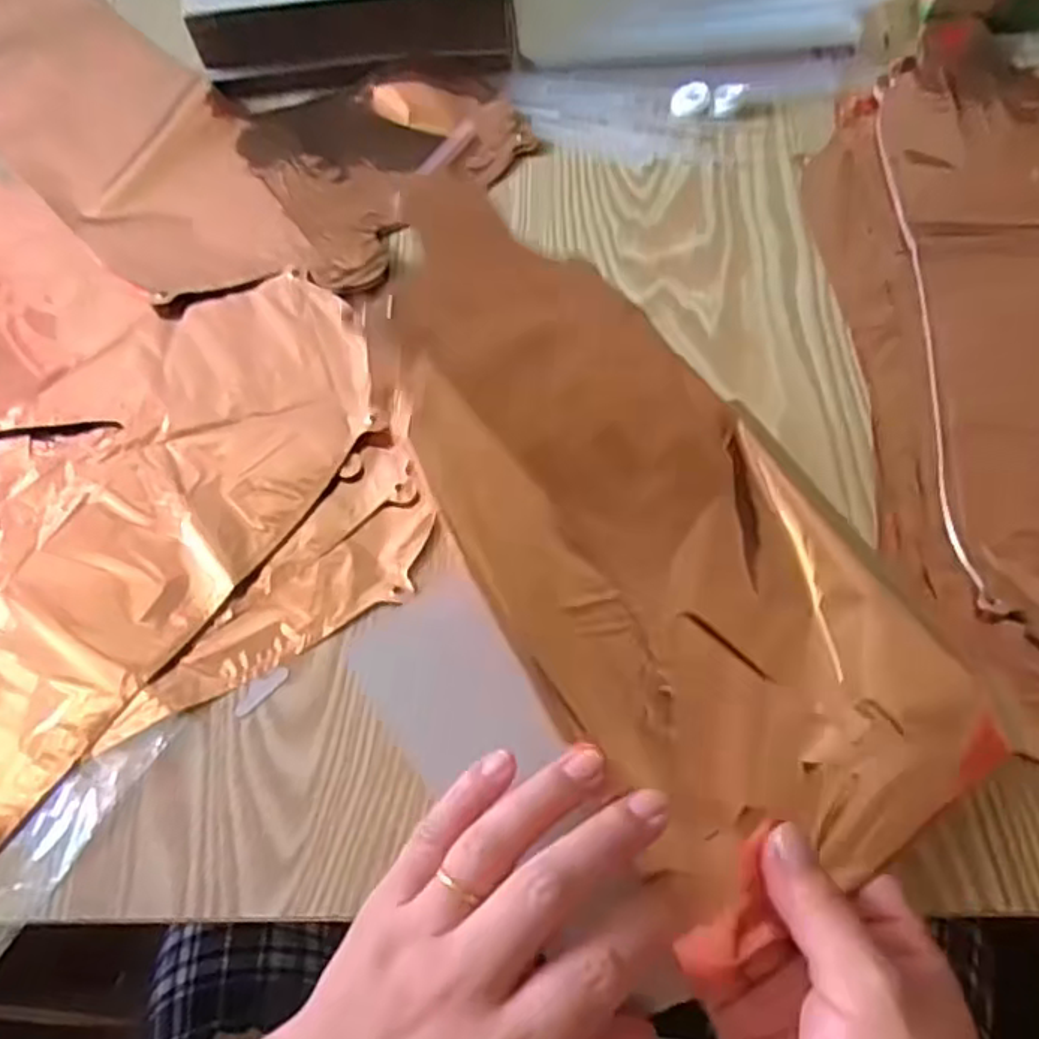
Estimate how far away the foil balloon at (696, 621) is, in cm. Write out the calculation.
Endpoints: (453, 175), (847, 886)
Real size ~ 29.7 cm
Size in pixels = sqrt((847 - 453)**2 + (886 - 175)**2) = 813 px
Focal length ~ 840 px
Depth = focal length * real size / size in pixels = 840 * 29.7 / 813 = 30.7 cm
